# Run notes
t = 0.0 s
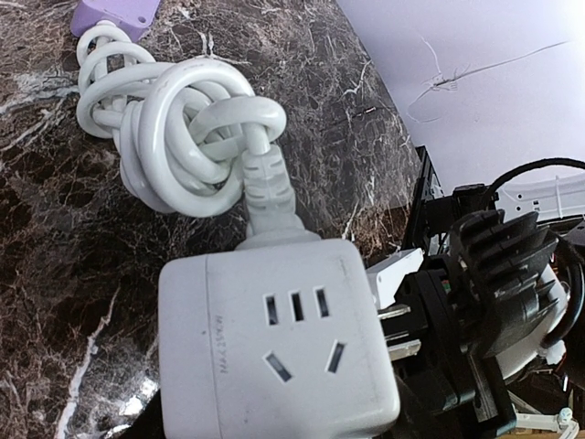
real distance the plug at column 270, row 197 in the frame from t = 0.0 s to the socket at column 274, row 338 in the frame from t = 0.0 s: 4.6 cm
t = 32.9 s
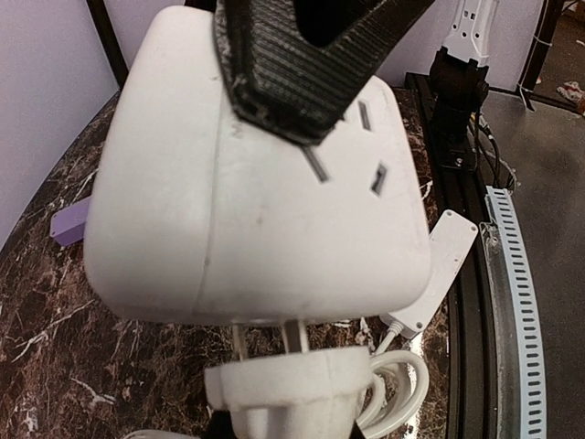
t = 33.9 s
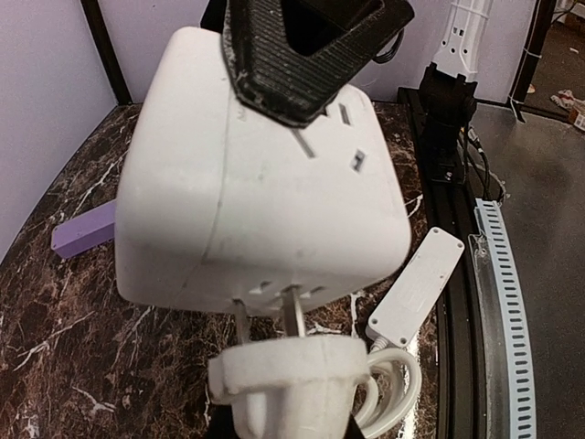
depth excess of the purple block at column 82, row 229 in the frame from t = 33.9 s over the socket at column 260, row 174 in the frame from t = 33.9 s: 35.3 cm
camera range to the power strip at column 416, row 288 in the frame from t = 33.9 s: 31.1 cm
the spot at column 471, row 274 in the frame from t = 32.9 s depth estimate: 32.3 cm
